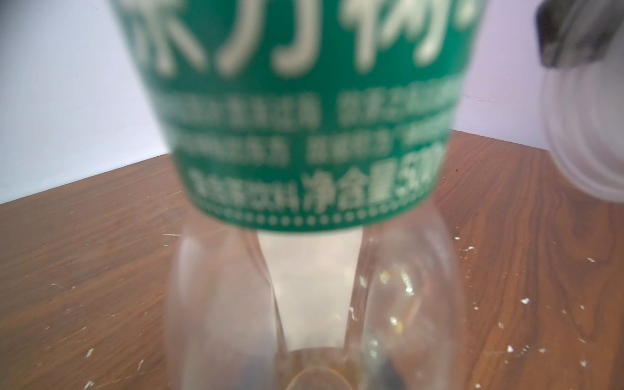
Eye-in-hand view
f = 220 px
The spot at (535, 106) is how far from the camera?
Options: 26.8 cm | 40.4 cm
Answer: 40.4 cm
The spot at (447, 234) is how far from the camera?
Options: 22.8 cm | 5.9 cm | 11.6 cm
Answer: 22.8 cm
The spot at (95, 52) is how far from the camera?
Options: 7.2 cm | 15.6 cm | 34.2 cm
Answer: 34.2 cm
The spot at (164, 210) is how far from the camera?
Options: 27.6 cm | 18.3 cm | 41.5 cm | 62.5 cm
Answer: 27.6 cm
